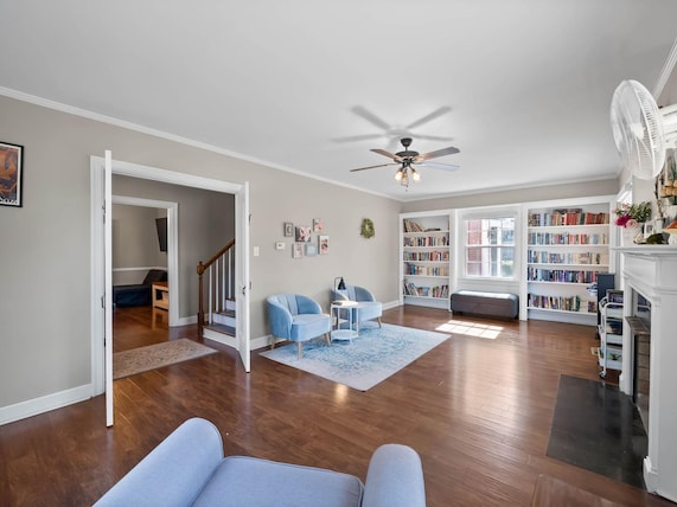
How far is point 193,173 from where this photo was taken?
362 cm

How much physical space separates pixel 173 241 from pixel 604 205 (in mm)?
7448

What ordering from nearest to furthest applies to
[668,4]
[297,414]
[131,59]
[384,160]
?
[668,4] → [131,59] → [297,414] → [384,160]

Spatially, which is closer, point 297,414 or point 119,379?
point 297,414

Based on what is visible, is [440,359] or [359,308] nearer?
[440,359]

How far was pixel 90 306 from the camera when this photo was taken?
291 cm

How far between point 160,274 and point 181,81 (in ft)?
20.8

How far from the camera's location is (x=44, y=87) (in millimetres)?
2459

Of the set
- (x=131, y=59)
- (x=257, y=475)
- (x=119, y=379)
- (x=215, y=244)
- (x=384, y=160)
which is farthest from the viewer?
(x=215, y=244)

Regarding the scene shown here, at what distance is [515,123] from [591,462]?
9.19ft

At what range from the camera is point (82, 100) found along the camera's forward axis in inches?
104

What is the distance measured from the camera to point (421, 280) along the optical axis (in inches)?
292

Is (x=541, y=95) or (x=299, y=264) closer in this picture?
(x=541, y=95)

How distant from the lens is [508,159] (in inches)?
162

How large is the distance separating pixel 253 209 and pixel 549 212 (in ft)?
17.5

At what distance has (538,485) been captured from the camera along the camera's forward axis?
3.52 ft

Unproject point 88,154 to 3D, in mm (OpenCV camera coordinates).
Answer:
(-2253, -893, 2889)

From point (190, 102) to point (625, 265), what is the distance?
4.19m

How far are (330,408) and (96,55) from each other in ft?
10.1

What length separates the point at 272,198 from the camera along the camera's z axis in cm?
448

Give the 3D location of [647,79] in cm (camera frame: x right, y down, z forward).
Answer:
(227, -127, 221)

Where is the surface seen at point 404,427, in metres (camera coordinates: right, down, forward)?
(0.52, 1.34, 2.39)

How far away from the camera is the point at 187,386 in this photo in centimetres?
315
